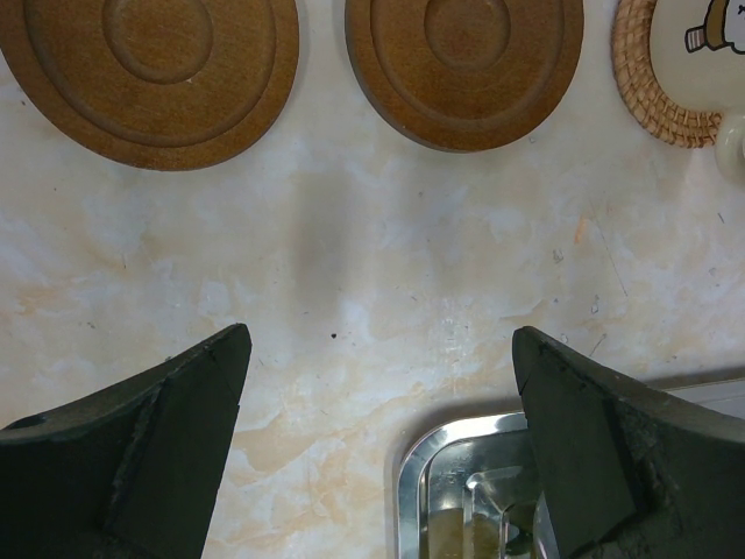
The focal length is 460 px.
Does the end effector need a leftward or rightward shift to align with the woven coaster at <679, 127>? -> Right!
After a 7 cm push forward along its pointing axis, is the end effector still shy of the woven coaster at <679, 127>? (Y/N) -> Y.
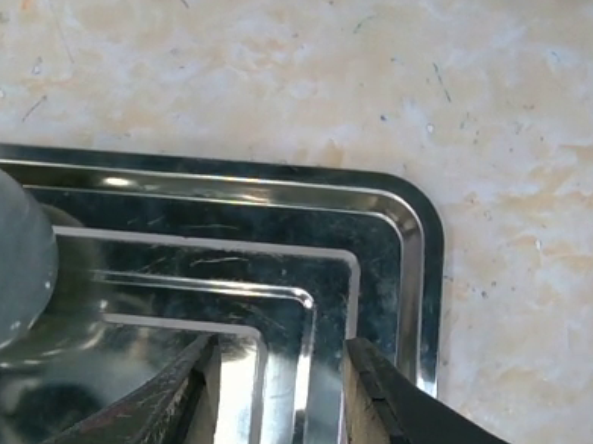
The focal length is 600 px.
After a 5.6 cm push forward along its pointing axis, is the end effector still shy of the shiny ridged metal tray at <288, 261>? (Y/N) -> Y.
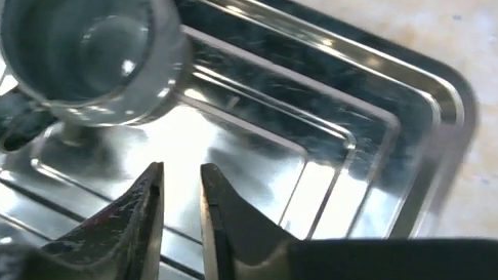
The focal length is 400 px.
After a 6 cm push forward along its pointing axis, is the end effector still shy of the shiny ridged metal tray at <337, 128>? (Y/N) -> Y.
